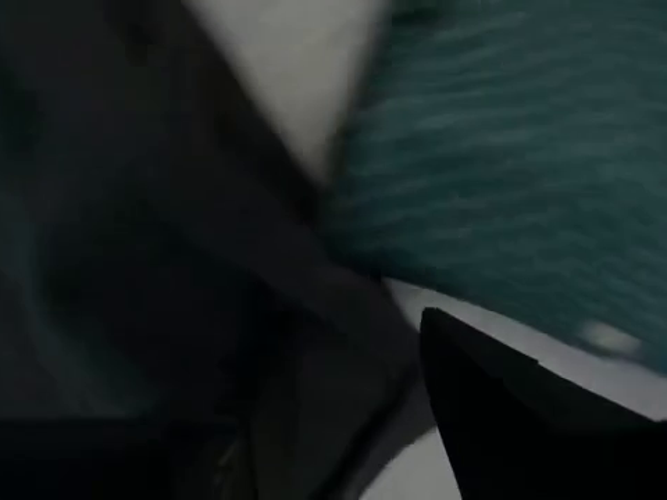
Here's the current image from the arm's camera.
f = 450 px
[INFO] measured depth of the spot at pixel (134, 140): 0.152 m
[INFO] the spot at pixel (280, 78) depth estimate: 0.155 m
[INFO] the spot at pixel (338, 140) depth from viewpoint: 0.159 m
